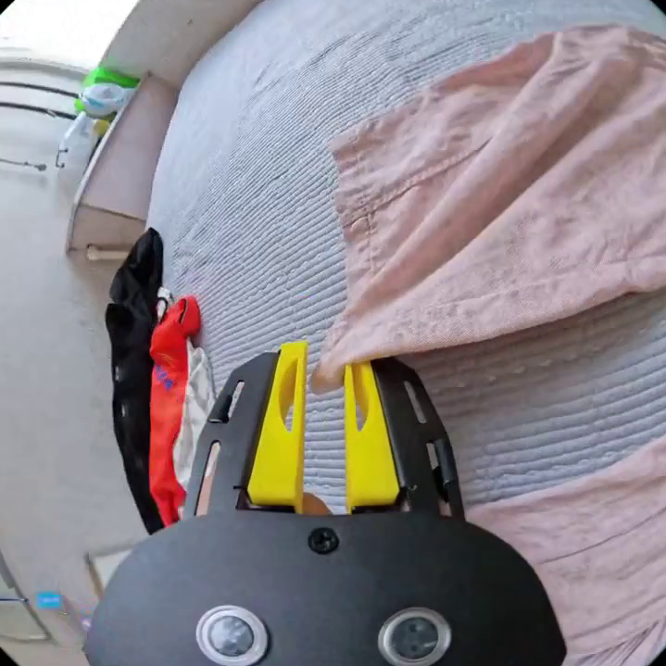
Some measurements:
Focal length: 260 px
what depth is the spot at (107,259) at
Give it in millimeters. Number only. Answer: 844
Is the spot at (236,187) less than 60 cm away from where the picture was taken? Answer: Yes
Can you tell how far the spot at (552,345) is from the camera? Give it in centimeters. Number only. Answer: 12.1
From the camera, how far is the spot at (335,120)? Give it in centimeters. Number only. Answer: 24.0
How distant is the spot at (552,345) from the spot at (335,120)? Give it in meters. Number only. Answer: 0.301
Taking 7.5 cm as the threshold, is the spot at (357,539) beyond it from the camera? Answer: No
